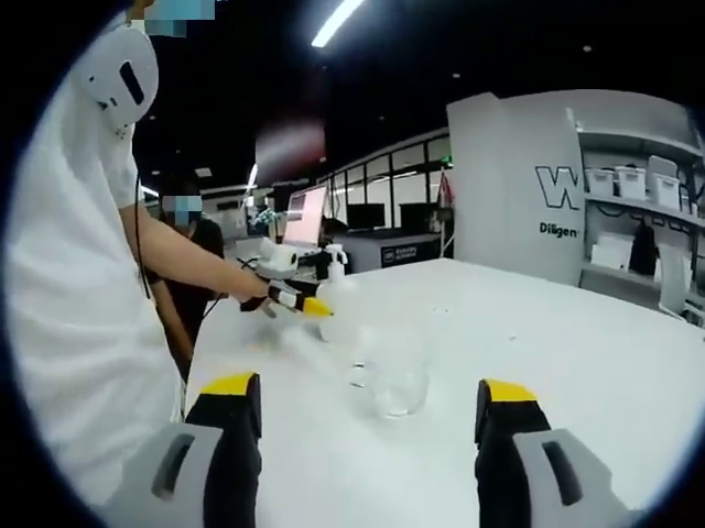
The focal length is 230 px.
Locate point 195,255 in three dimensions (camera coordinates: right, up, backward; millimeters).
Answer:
(-311, 30, -351)

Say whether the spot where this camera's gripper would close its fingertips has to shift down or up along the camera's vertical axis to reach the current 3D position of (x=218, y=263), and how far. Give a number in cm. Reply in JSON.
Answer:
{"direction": "up", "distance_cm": 7.2}

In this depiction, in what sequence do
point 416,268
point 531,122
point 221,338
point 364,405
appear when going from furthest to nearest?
point 531,122, point 416,268, point 221,338, point 364,405

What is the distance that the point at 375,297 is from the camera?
0.717 metres

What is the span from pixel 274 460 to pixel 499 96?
375.6cm

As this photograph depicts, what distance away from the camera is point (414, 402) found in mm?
263

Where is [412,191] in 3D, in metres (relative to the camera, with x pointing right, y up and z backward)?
(0.899, 1.476, -4.059)

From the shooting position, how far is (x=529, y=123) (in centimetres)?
194.3

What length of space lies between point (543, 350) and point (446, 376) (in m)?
0.231

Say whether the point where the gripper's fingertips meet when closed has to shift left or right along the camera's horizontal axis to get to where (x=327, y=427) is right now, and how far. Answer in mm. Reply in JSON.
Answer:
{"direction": "left", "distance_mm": 56}

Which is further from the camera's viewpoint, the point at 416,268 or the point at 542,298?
the point at 416,268

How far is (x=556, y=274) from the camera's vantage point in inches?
83.97

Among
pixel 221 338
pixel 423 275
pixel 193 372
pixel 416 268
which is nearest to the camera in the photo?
pixel 193 372

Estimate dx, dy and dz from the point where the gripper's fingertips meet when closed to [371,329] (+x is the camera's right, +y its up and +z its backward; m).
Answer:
(0.007, -0.071, -0.377)

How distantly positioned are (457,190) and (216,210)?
462.1 cm

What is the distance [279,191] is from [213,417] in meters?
4.104

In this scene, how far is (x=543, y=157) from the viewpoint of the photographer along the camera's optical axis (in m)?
1.964

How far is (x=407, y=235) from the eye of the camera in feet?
9.392

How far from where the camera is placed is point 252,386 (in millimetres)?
91

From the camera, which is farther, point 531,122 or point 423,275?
point 531,122

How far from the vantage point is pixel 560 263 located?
2080 mm

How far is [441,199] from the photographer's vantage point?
3224 mm

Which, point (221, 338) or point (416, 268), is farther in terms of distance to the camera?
point (416, 268)

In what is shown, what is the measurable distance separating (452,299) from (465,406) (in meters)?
0.438

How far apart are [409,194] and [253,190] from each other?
10.557ft

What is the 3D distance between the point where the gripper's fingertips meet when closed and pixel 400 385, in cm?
15.0

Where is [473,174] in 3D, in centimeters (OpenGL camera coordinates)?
(154.1, 137.9, -283.0)
